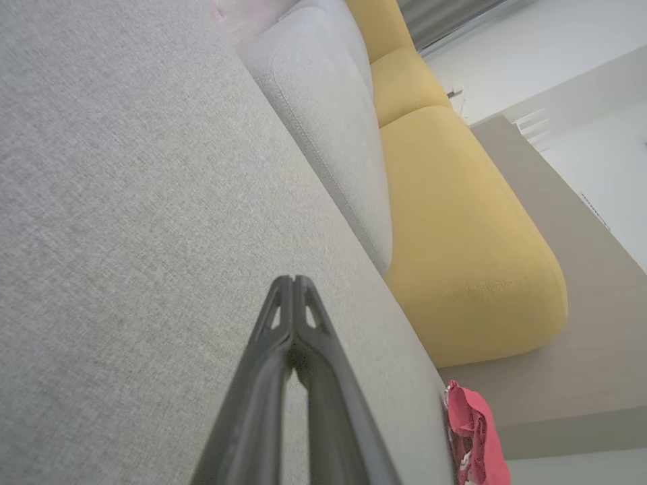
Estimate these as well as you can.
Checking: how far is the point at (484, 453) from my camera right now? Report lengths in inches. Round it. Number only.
19
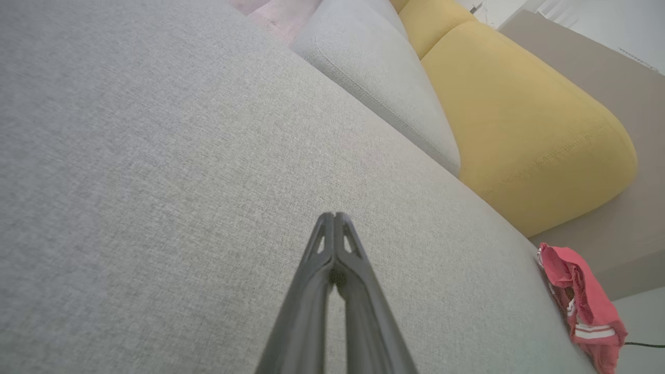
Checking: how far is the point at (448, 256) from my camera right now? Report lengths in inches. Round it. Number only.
11
